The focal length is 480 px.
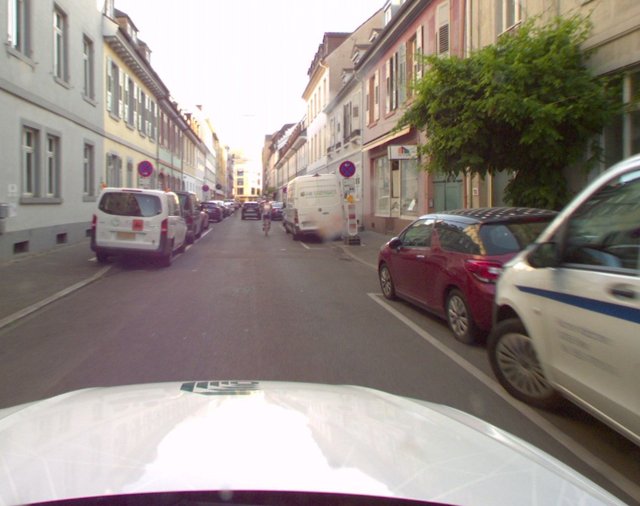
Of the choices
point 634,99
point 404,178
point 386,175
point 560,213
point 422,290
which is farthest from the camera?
point 404,178

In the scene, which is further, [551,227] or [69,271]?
[69,271]

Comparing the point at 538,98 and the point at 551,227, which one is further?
the point at 538,98

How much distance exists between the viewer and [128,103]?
21.5 metres

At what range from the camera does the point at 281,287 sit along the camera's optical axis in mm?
8963

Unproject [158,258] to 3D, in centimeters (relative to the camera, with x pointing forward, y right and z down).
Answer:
(1123, -395, 17)

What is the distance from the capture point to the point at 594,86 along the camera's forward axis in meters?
8.46

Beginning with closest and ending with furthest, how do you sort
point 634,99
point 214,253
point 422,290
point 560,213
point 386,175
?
point 560,213 → point 422,290 → point 634,99 → point 214,253 → point 386,175

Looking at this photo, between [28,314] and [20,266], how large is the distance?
442 centimetres

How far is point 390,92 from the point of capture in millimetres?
20354

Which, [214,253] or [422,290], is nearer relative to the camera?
[422,290]

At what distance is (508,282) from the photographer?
14.3 feet

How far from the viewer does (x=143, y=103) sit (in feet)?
79.7

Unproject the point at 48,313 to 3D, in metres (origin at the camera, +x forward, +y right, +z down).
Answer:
(6.45, -3.94, 0.90)

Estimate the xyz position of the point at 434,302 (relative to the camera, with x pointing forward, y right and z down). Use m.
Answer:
(6.66, 1.36, 0.59)

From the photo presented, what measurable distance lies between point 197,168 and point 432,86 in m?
46.5

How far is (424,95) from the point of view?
9503 millimetres

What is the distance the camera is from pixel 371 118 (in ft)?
77.2

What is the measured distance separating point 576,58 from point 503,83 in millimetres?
1928

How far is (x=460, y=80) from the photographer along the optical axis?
30.0ft

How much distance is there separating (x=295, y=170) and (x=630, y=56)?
2065 inches

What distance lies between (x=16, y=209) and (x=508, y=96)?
34.6 feet

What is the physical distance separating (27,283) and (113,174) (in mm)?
12181
